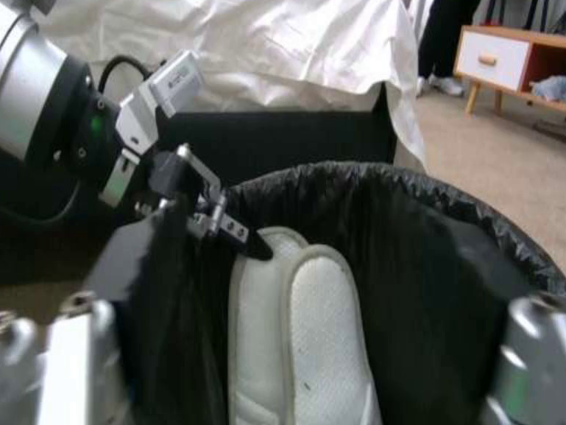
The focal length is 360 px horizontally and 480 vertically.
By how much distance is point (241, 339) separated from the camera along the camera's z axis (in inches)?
12.72

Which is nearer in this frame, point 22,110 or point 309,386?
point 22,110

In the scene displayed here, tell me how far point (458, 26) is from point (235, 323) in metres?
2.542

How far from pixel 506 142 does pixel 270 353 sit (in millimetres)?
1894

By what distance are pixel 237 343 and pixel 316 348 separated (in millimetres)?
72

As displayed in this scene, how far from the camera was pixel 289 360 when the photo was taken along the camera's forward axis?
30.8 centimetres

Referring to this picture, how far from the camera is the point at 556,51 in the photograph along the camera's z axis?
180.9cm

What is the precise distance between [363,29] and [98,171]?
1.840 ft

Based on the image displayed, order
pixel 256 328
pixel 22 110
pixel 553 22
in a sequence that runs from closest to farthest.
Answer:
pixel 22 110 < pixel 256 328 < pixel 553 22

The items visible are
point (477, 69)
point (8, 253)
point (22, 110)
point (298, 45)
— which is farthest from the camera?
point (477, 69)

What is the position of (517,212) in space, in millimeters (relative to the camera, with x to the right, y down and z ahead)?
(786, 1, 1240)

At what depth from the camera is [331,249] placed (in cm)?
33.3

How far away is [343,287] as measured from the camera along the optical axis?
1.075 feet

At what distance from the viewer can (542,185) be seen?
4.681ft

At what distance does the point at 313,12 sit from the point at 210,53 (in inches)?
7.45

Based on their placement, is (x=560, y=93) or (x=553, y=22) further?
(x=553, y=22)

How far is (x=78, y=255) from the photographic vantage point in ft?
2.802

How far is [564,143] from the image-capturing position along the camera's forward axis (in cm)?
183.3

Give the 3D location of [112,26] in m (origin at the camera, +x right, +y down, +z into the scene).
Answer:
(-0.272, -0.223, 0.561)

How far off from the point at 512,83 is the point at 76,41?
2.026 meters

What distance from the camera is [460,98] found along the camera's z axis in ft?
8.155

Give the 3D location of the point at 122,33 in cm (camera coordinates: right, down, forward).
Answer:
(-25.9, -21.7, 56.8)

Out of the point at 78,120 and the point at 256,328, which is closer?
the point at 78,120
